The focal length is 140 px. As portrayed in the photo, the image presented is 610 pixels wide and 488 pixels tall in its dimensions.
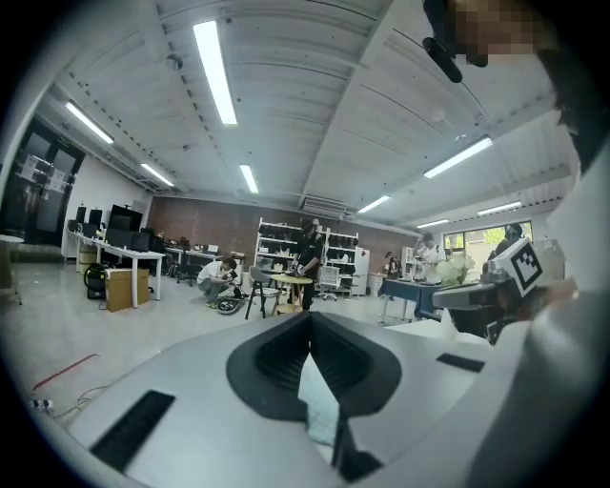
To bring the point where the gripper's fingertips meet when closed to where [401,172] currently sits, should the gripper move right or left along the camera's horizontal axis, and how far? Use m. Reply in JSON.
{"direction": "right", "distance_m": 1.905}

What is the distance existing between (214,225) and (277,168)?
2860 millimetres

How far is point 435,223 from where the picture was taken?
376.3 cm

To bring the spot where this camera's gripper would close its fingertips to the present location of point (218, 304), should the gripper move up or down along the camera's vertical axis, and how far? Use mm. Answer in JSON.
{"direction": "down", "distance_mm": 914}

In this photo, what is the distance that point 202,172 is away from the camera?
3.081 meters

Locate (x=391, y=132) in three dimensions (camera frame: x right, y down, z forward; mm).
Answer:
(1211, -1600, 1608)

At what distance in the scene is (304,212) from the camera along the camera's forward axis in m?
4.768

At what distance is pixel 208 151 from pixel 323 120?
85.60 inches

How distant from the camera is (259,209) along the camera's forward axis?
177.84 inches

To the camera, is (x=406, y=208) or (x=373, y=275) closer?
(x=406, y=208)

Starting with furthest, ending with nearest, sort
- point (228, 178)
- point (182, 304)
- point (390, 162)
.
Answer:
point (228, 178)
point (390, 162)
point (182, 304)

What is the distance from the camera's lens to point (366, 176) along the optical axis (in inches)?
112.20

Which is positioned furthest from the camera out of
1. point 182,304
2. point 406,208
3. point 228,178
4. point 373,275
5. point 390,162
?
point 373,275

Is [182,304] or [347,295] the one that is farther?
[347,295]

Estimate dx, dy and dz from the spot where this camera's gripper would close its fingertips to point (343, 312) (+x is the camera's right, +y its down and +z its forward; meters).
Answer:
(0.763, 1.434, 2.757)

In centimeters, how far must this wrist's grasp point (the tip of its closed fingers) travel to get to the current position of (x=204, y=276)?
260.2

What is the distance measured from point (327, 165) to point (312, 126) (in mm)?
983

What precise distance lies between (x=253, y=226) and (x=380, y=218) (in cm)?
450.4

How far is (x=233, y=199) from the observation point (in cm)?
430.7

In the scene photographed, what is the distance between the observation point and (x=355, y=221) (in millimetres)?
4843

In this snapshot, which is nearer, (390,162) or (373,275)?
(390,162)

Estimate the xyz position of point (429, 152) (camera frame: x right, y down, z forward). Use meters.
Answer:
(2.015, -1.496, 1.720)

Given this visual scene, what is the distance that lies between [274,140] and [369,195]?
9.192ft

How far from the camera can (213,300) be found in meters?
2.096

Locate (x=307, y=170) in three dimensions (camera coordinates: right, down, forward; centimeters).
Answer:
(-0.6, -157.7, 290.9)

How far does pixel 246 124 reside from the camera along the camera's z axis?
1.727 m

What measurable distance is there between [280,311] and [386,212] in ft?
14.658
